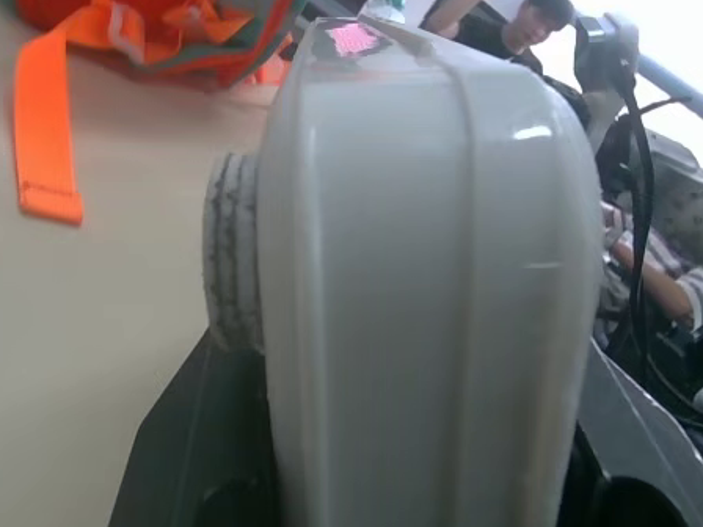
1. which is deeper the surface at x=283, y=16 or the surface at x=291, y=480
Use a full sentence.
Of the pair the surface at x=283, y=16 and the surface at x=291, y=480, the one farther out is the surface at x=283, y=16.
2. I want to know how far the surface at x=264, y=463 is from the camera. Use centimetres. Use a full sentence.
The distance between the lens and the surface at x=264, y=463 is 6.1cm.
3. The surface at x=427, y=109: less than 20cm from camera?
Yep
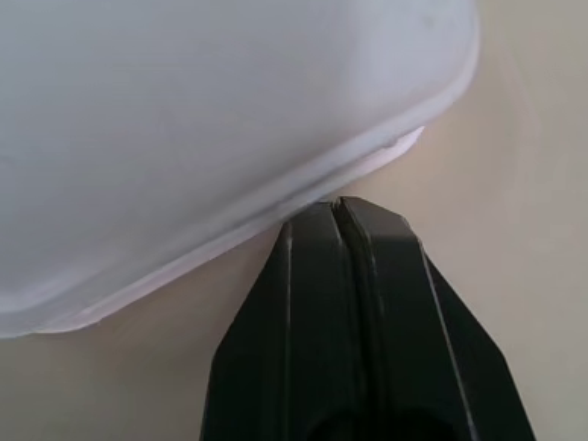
4. I want to know how far the surface at x=75, y=282 is from the camera. Use centimetres. Use a full sentence.
The distance between the lens and the surface at x=75, y=282 is 8.1cm.
5. The surface at x=575, y=274: less than 5cm from camera?
Nope
